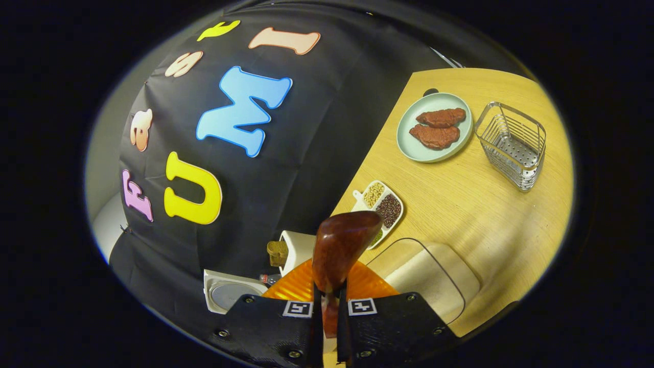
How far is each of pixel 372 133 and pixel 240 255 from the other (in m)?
0.85

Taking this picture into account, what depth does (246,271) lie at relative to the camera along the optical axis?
0.65 m

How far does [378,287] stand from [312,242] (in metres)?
0.35

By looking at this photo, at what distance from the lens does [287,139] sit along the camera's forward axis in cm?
55.0

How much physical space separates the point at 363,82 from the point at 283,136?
385mm

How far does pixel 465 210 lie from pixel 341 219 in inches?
10.02

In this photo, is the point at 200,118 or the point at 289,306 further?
the point at 200,118

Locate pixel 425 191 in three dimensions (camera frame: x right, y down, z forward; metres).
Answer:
(0.197, 0.010, 0.294)

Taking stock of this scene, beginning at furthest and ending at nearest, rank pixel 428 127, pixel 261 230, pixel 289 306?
pixel 261 230 > pixel 428 127 > pixel 289 306

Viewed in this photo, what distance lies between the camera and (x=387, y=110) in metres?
0.55

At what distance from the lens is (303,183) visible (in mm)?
618

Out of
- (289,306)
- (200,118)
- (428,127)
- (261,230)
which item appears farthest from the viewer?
(261,230)

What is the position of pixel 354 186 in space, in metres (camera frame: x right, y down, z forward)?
(0.087, -0.004, 0.545)

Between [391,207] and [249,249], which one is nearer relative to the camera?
[391,207]

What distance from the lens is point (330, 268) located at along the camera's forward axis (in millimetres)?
80

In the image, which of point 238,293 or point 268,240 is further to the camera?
point 268,240

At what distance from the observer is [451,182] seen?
0.798 ft

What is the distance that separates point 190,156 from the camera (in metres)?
0.48

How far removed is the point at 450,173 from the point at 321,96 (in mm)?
495

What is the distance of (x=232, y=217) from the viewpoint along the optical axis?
60.2 cm

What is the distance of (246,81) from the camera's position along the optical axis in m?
0.43

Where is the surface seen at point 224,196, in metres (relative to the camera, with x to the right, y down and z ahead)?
(-0.421, 0.040, 0.568)

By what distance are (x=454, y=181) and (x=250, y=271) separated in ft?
2.96
